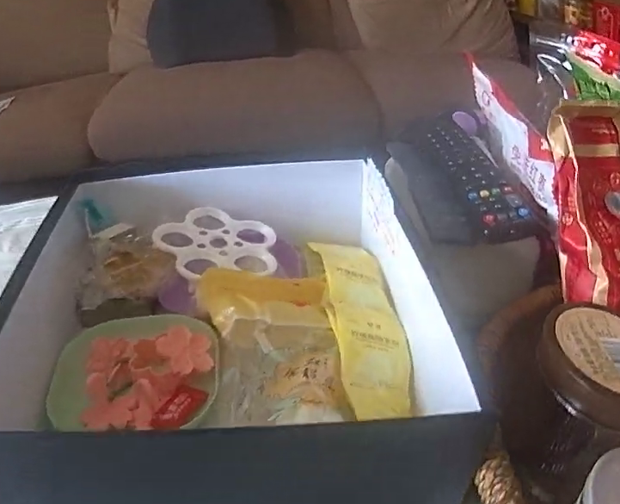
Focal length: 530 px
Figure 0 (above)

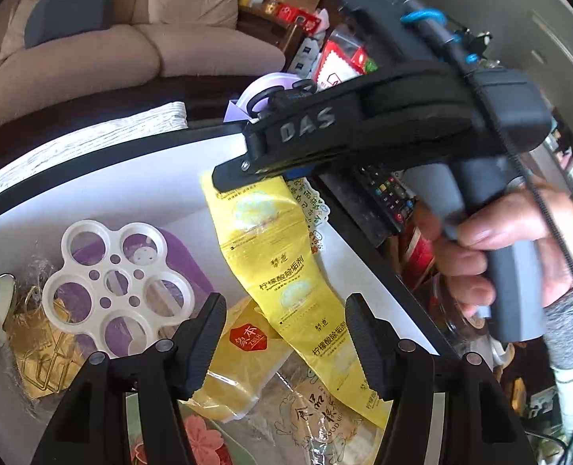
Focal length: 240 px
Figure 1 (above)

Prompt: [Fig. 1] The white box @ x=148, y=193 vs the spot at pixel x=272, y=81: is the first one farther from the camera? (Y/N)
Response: N

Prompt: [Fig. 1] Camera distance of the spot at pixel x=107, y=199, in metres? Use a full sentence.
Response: Measured from the camera, the spot at pixel x=107, y=199 is 0.161 meters away.

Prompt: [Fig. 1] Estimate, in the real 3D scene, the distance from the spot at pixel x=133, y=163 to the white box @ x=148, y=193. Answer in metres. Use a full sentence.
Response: A string stretched from the spot at pixel x=133, y=163 to the white box @ x=148, y=193 would measure 0.040 meters.

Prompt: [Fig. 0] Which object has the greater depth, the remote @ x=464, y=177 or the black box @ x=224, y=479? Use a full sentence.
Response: Checking the remote @ x=464, y=177 against the black box @ x=224, y=479, the farther from the camera turns out to be the remote.

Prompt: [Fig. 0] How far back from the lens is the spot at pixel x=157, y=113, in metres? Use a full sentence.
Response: The distance from the camera to the spot at pixel x=157, y=113 is 1.114 meters.

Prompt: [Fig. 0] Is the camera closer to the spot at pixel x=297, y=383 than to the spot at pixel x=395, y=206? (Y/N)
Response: Y

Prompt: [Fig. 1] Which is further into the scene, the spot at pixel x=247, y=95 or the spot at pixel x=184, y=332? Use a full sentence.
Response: From the camera's viewpoint, the farther of the spot at pixel x=247, y=95 and the spot at pixel x=184, y=332 is the spot at pixel x=247, y=95.

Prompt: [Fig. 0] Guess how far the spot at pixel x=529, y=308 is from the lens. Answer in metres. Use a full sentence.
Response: The estimated depth of the spot at pixel x=529, y=308 from the camera is 0.379 meters.

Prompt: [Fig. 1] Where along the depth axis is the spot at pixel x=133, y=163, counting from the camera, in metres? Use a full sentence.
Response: From the lens, the spot at pixel x=133, y=163 is about 0.162 meters away.

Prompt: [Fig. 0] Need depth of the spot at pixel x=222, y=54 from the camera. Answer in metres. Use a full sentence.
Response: Measured from the camera, the spot at pixel x=222, y=54 is 1.351 meters away.

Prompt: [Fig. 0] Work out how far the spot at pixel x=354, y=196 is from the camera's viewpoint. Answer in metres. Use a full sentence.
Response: Seen from the camera, the spot at pixel x=354, y=196 lies at a depth of 0.532 meters.

